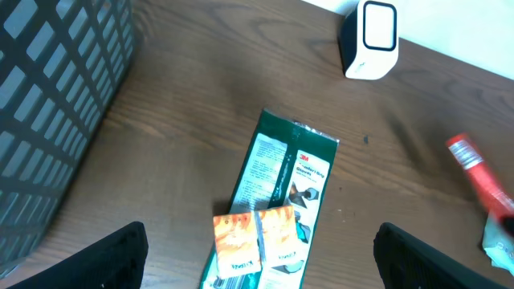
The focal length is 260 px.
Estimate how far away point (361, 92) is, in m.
0.51
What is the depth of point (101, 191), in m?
0.34
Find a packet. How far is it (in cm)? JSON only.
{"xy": [234, 225], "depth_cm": 33.7}
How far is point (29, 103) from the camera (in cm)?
18.8
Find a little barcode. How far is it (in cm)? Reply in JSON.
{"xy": [467, 156], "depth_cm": 31.6}
